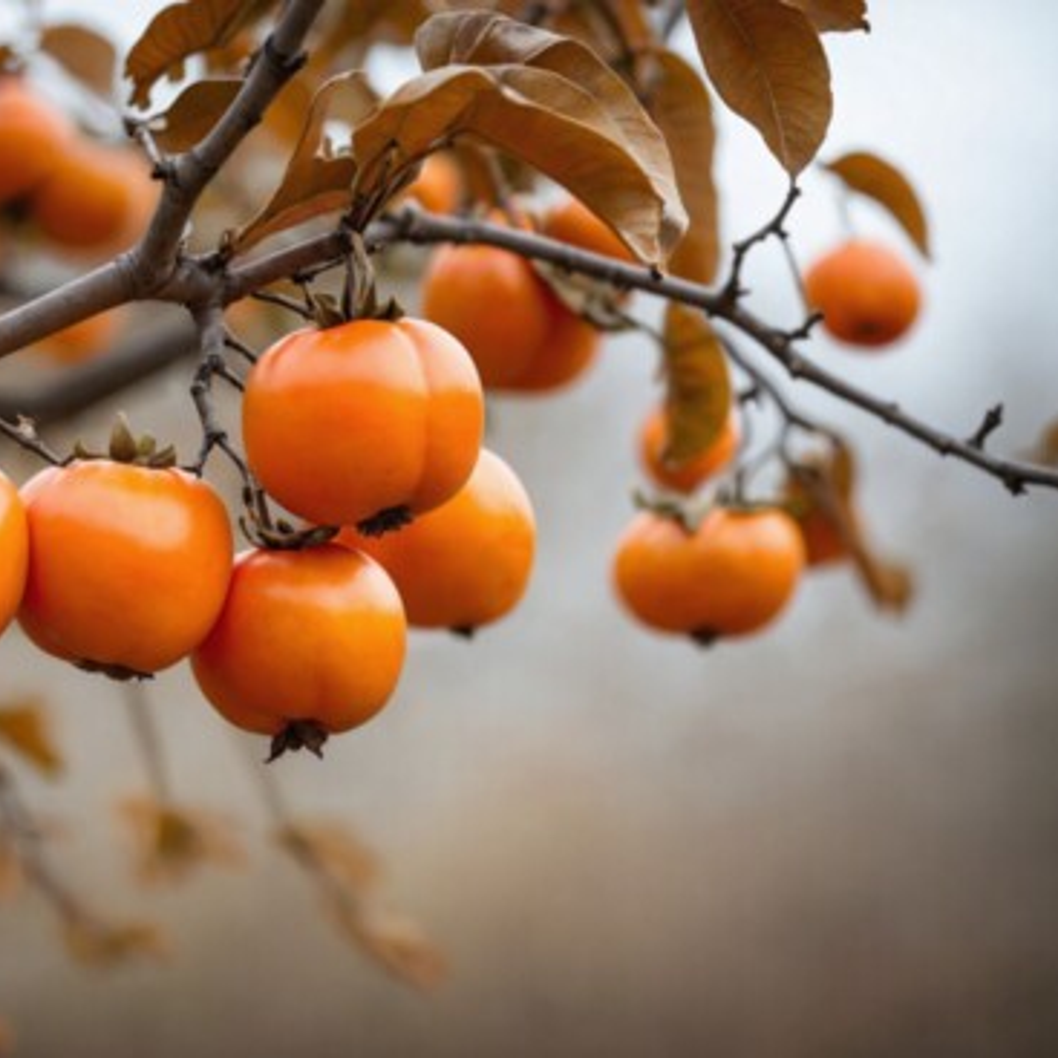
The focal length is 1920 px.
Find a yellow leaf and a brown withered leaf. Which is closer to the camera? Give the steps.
Yellow leaf: pixel (687, 159), depth ≈ 64.3 cm
Brown withered leaf: pixel (566, 96), depth ≈ 45.2 cm
Comparison: 45.2 < 64.3
Answer: brown withered leaf
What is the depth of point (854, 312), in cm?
75.3
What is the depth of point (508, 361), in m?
0.67
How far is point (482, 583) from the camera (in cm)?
52.8
